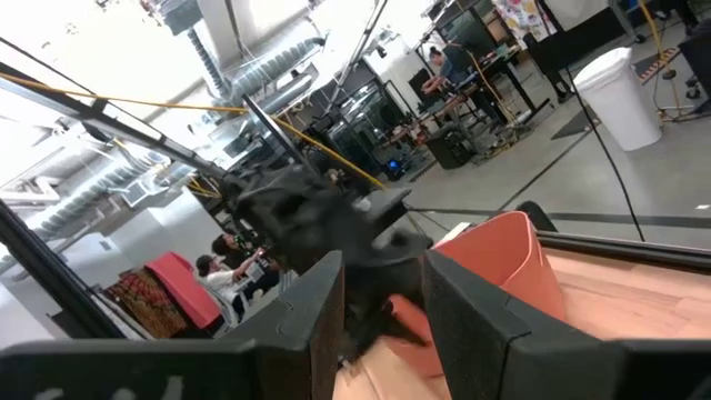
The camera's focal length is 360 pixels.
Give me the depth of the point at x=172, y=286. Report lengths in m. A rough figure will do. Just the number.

3.76

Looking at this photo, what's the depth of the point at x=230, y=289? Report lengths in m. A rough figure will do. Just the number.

3.45

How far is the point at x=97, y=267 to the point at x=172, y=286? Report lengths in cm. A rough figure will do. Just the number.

133

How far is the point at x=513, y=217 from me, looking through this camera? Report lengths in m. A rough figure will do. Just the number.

0.55

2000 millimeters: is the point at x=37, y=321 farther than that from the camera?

Yes.

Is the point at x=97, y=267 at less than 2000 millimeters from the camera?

No.

